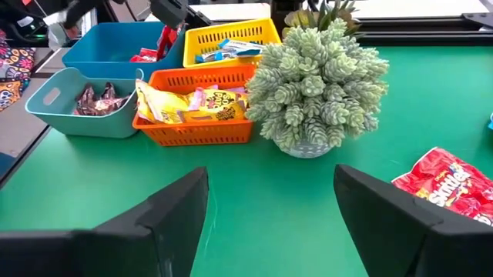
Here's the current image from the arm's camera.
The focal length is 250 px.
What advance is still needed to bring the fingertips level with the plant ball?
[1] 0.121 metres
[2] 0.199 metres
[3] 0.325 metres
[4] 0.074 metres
1
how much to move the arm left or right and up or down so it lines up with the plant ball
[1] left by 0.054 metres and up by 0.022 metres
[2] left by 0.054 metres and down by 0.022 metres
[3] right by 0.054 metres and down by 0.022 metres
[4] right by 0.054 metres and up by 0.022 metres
4
